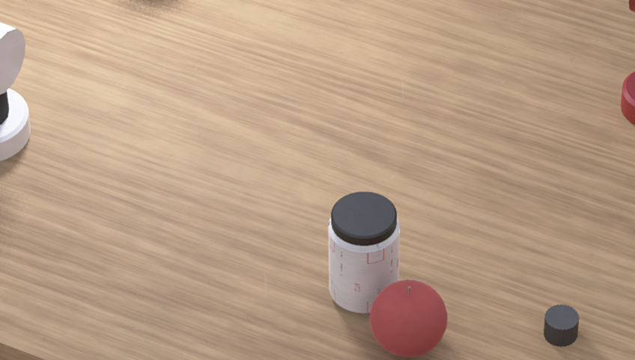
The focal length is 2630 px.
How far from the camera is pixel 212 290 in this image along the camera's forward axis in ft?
9.189

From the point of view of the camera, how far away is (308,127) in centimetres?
297.9

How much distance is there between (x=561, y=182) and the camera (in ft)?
9.549

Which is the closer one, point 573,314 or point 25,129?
point 573,314

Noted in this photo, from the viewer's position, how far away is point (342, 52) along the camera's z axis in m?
3.068

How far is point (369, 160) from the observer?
2939mm

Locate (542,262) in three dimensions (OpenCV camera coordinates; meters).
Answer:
(0.242, 0.089, 2.824)

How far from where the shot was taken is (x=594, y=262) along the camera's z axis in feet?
9.263

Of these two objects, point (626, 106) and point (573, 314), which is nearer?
point (573, 314)

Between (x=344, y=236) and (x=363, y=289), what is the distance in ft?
0.236

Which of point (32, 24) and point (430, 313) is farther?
point (32, 24)

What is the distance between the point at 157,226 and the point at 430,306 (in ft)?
1.153

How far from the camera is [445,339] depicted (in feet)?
9.013

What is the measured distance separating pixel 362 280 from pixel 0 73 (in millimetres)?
471

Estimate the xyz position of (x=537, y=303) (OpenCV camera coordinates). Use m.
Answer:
(0.233, 0.131, 2.782)

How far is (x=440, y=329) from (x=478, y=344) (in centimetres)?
6.3

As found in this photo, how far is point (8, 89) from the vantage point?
2979 millimetres
